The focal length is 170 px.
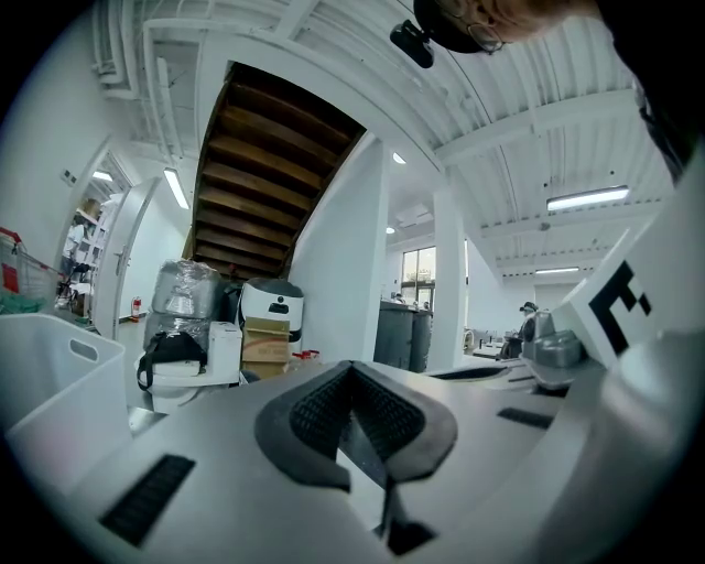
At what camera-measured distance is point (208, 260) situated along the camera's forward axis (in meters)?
1.83

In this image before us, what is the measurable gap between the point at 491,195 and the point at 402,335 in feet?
7.44

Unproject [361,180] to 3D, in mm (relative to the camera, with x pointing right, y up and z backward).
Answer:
(95, 888, -1323)

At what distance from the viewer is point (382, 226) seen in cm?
106.8

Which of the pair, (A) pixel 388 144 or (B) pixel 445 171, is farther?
(B) pixel 445 171

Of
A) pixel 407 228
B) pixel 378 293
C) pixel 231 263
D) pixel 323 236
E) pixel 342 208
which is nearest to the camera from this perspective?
pixel 378 293

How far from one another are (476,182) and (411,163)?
1.03 m

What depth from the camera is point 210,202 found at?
133.0 centimetres

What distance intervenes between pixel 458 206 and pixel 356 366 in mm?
2023

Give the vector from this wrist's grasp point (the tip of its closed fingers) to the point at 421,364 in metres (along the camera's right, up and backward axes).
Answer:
(0.780, -0.876, -1.563)

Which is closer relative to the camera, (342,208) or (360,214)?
(360,214)

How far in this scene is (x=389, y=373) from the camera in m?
0.09

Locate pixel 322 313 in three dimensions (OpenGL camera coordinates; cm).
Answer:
(-24.1, -26.9, -136.6)

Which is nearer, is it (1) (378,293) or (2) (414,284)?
(1) (378,293)

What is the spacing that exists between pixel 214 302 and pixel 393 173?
5.17m

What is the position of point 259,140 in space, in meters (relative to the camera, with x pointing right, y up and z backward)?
(-0.815, 1.258, -1.103)

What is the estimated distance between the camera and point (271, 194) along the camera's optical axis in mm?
1471

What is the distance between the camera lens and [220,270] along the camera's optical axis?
1920mm

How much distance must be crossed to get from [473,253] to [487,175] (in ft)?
16.88

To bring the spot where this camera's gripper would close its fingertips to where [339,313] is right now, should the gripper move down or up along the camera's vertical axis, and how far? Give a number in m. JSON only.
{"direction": "down", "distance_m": 0.174}

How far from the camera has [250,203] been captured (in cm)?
154.1

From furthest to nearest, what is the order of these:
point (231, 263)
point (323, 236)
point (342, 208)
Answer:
1. point (231, 263)
2. point (323, 236)
3. point (342, 208)

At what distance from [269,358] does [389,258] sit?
6950 mm

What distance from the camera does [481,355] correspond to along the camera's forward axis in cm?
204.5

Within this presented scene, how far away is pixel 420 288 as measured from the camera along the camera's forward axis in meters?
7.04

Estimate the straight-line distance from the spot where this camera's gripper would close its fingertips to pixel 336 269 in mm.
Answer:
1233

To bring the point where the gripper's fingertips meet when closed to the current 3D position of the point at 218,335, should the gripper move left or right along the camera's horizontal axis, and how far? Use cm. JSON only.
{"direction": "left", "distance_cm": 76.6}
